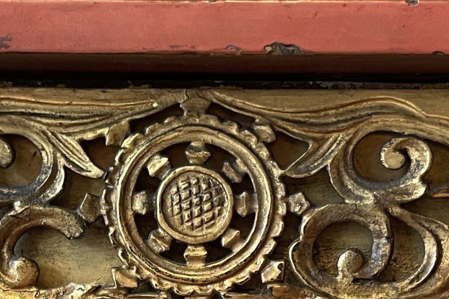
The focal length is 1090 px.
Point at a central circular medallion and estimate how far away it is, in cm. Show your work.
Pixel: (194, 204)
Edge pixels: (169, 173), (220, 235)
Apparent size = √((220 - 169)² + (235 - 173)²) = 80 px
True size ≈ 3.6 cm
Depth = focal length × true size / apparent size = 1090 × 3.6 / 80 = 49.0 cm
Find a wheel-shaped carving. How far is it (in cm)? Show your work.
Pixel: (194, 203)
Edge pixels: (112, 239), (278, 168)
Apparent size = √((278 - 112)² + (239 - 168)²) = 181 px
True size ≈ 8.2 cm
Depth = focal length × true size / apparent size = 1090 × 8.2 / 181 = 49.4 cm
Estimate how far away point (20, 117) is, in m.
0.498
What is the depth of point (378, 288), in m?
0.492
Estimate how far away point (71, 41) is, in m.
0.468
